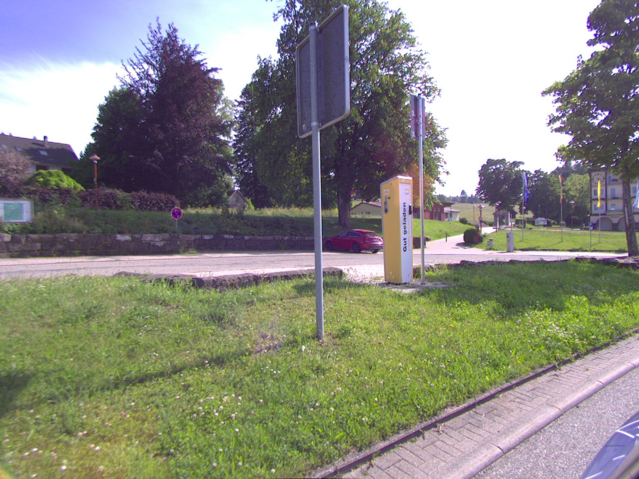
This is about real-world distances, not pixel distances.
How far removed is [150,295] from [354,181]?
2828cm

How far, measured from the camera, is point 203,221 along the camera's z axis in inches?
1020

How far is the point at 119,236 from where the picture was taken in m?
17.6

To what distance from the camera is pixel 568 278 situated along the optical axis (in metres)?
8.60

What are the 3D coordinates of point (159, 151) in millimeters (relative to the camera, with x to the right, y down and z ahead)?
(-20127, -10601, 49166)

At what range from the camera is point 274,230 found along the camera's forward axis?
1092 inches

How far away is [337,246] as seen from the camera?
1031 inches

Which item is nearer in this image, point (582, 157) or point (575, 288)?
point (575, 288)

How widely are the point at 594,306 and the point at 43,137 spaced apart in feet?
274

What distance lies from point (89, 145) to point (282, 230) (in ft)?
135

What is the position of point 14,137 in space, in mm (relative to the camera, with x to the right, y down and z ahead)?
(-51917, -16787, 66149)

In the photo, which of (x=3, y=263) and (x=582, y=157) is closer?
(x=3, y=263)

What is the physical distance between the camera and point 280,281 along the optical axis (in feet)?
19.8

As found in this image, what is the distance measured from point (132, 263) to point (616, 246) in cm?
4628

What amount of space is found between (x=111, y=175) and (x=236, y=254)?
136ft

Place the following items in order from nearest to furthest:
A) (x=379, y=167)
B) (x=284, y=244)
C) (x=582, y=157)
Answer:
(x=582, y=157) → (x=284, y=244) → (x=379, y=167)

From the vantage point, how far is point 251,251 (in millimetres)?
22596

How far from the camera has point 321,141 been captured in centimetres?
412

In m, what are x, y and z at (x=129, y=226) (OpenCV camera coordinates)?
(-9.27, -0.59, 19.15)

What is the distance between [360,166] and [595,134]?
63.2ft

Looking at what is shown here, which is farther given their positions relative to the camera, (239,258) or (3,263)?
(239,258)

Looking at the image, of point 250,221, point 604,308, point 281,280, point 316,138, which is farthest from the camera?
point 250,221

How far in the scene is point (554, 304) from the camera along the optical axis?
250 inches
